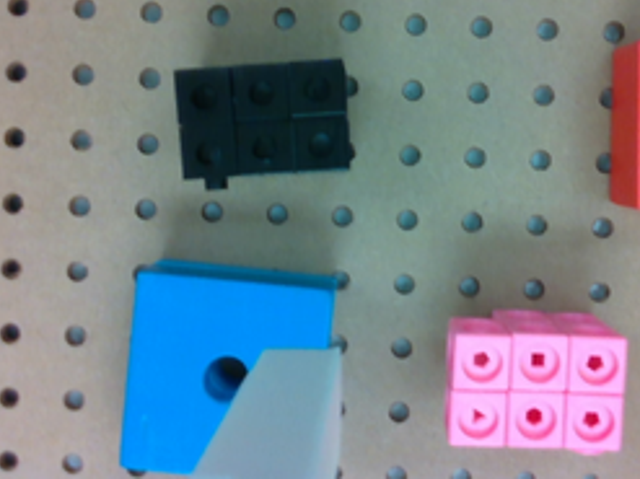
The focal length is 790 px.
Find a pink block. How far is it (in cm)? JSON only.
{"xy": [535, 412], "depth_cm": 27.8}
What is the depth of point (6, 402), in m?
0.315
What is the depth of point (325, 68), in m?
0.268
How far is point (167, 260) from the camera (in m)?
0.308
